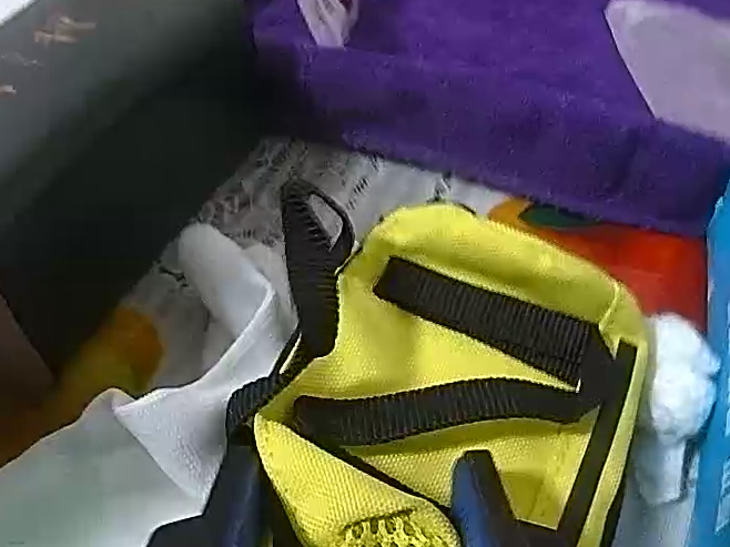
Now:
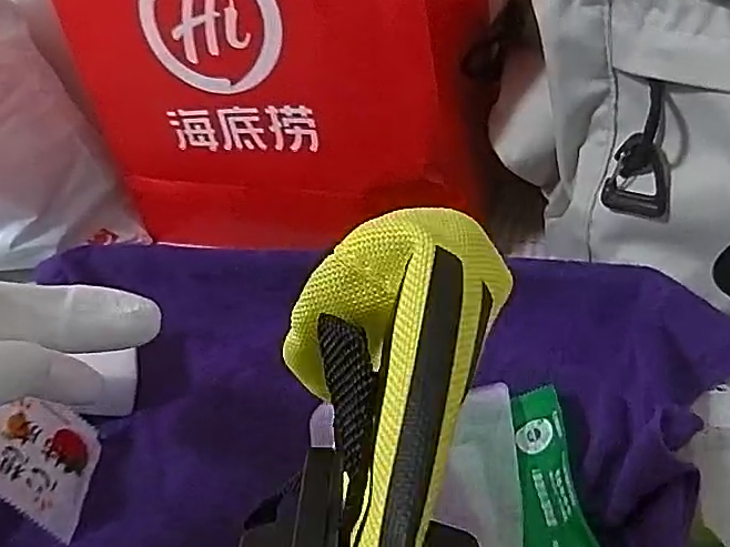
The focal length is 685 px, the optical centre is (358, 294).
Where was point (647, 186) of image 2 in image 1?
out of view
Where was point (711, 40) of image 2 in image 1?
out of view
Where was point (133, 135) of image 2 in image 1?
out of view
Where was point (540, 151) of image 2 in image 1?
out of view
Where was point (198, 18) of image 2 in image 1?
out of view
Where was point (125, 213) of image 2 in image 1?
out of view
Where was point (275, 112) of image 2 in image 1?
out of view
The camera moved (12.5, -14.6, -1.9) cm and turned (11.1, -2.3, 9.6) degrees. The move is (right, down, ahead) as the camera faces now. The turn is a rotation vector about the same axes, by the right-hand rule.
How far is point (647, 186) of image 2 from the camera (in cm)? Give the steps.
In image 1: out of view, so can't triangulate
Depth ~ 29.5 cm
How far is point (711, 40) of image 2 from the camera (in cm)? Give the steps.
In image 1: out of view, so can't triangulate
Depth ~ 25.3 cm
